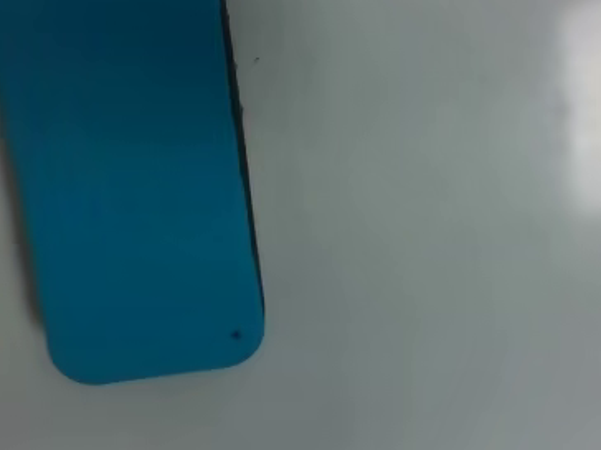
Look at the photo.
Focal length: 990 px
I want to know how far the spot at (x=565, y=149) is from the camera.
25.1 centimeters
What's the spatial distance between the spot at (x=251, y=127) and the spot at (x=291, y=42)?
2.3 centimeters
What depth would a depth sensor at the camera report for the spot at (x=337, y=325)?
26.1 centimeters
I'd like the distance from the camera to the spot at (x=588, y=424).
27.0 centimeters
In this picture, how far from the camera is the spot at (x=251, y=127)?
24.6 centimeters
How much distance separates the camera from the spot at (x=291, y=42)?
24.0 centimeters
